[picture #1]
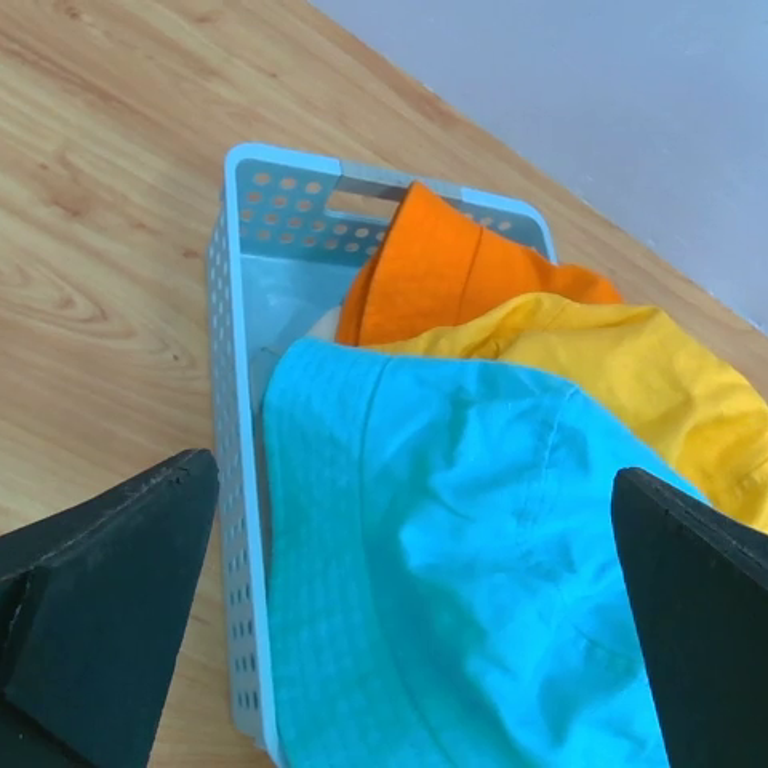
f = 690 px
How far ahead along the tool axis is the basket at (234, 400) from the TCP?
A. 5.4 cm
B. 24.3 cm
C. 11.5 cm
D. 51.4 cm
C
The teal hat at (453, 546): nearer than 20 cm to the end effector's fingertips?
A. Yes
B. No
A
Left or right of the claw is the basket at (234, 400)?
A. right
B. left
B
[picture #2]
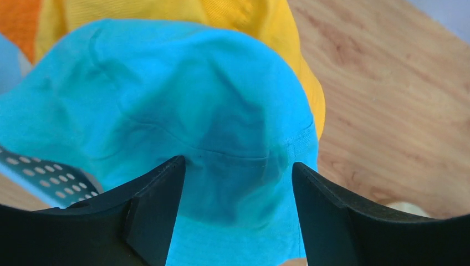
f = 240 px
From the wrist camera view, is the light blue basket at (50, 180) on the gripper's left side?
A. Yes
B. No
A
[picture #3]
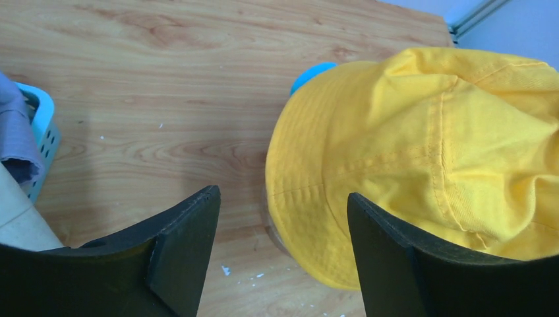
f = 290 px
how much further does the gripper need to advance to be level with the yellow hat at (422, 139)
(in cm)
3.4 cm
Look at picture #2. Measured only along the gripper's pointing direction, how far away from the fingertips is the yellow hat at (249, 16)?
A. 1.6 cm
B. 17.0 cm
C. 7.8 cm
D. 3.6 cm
C
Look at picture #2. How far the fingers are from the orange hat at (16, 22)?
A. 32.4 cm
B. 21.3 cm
B
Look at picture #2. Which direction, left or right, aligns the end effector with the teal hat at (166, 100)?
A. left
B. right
A
